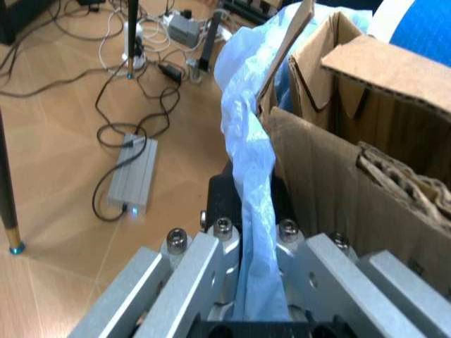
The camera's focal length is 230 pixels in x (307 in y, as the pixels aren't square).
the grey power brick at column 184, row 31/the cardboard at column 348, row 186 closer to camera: the cardboard
